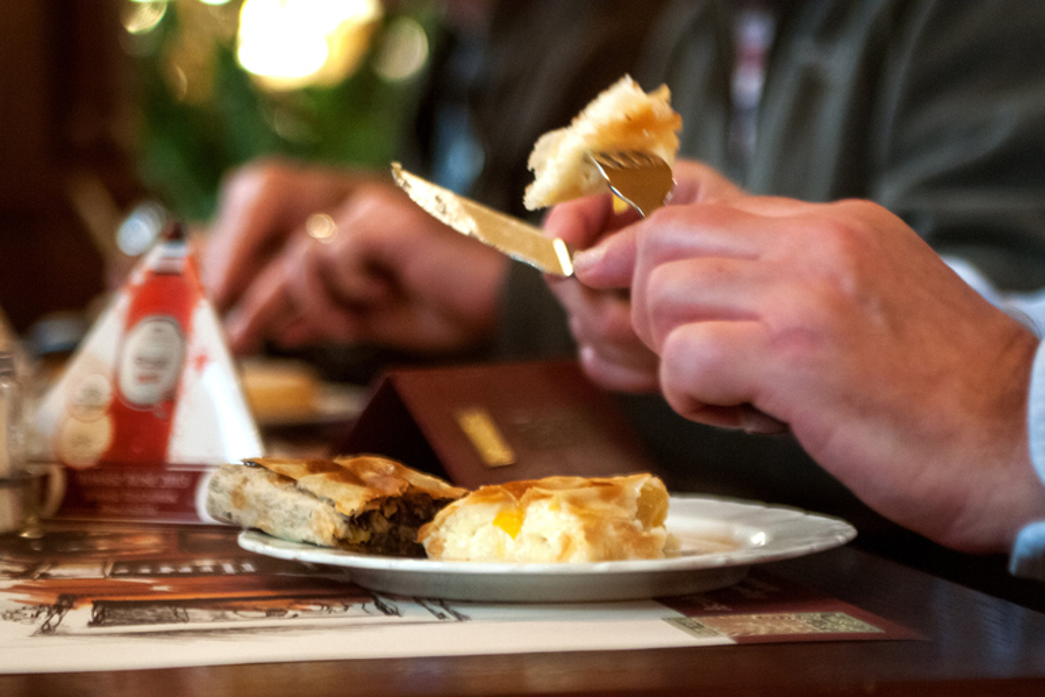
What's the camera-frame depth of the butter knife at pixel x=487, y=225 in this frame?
61.7 cm
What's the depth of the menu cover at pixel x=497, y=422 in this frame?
75.1 cm
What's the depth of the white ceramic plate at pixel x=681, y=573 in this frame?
54.1 cm
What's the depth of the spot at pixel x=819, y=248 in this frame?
58.5 cm
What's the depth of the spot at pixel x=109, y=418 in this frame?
73.5 cm
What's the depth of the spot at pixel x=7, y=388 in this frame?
68.0 cm
